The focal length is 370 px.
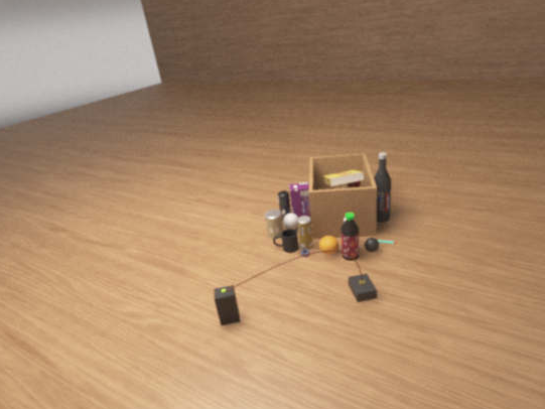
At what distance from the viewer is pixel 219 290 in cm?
115.4

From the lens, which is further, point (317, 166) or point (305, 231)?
point (317, 166)

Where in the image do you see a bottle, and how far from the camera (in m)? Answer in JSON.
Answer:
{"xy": [350, 238], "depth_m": 1.343}

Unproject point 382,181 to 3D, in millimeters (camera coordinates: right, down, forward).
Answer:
(452, -93, 1518)

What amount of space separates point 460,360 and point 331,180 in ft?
2.522

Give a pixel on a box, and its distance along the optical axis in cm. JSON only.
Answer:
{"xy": [300, 198], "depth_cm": 163.2}

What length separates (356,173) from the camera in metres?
1.472

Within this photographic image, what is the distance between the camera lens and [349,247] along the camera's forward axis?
1.363 m

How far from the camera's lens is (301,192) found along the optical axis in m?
1.618

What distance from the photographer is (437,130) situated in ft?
8.424

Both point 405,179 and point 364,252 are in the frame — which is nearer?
point 364,252

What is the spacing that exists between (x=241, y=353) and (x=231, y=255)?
50.9 cm

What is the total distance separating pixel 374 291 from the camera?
3.872ft

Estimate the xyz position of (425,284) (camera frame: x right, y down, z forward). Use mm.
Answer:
(515, 269, 1228)

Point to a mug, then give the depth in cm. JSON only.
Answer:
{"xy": [288, 241], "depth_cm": 145.8}

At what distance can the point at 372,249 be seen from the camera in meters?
1.396

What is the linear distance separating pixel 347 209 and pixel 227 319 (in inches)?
25.15

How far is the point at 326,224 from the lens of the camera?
151.4 cm

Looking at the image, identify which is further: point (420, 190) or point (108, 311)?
point (420, 190)

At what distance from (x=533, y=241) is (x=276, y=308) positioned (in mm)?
994
